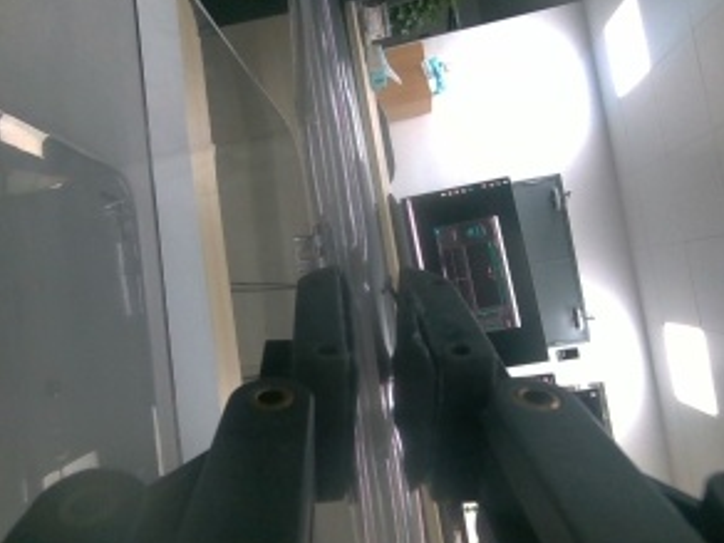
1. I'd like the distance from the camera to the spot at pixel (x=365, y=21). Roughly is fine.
6 ft.
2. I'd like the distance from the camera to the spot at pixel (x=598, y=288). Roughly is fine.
13 ft.
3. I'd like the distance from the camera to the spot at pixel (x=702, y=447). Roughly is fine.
11 ft.
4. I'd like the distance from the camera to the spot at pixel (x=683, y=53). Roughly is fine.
10 ft.
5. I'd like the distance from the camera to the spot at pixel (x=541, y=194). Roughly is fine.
13 ft.
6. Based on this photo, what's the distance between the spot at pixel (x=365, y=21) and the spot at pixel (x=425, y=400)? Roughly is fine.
6 ft.
